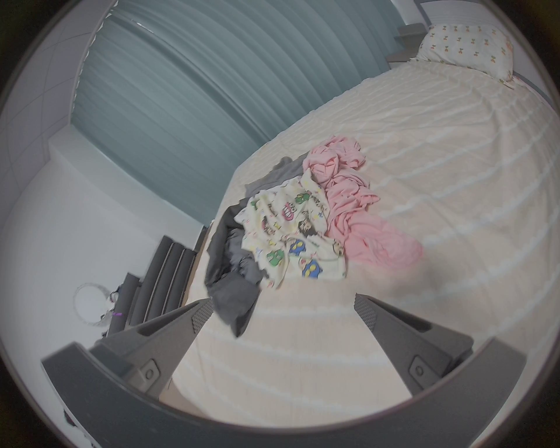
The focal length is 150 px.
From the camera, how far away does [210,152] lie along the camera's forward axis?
1.384 meters

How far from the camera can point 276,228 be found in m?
0.351

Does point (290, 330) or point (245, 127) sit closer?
point (290, 330)

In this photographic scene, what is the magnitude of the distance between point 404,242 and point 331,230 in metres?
0.135

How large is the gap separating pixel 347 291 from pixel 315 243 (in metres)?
0.111

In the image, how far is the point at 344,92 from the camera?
731 mm

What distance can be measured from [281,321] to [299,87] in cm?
144.0

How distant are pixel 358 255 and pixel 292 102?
4.315ft

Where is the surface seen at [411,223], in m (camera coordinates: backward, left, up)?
(-0.201, -0.220, 0.001)

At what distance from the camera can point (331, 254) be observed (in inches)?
10.63

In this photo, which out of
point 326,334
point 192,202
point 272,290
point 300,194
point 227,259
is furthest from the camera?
point 192,202

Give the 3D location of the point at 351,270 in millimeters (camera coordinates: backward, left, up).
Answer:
(-239, -124, -80)

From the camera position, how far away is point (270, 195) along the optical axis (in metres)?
0.380

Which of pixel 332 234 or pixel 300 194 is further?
pixel 300 194

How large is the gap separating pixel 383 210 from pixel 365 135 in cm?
29.0

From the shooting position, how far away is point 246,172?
973 millimetres

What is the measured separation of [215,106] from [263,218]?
4.298 feet

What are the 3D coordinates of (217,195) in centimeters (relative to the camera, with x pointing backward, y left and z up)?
(-182.1, 79.5, 36.9)

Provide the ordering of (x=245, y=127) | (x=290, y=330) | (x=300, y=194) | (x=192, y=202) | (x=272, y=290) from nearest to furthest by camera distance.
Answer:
(x=290, y=330)
(x=272, y=290)
(x=300, y=194)
(x=245, y=127)
(x=192, y=202)

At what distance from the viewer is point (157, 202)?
1743 millimetres

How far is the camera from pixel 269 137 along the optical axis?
4.165 ft

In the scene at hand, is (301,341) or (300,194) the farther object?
(300,194)

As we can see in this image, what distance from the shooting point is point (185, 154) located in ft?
4.485
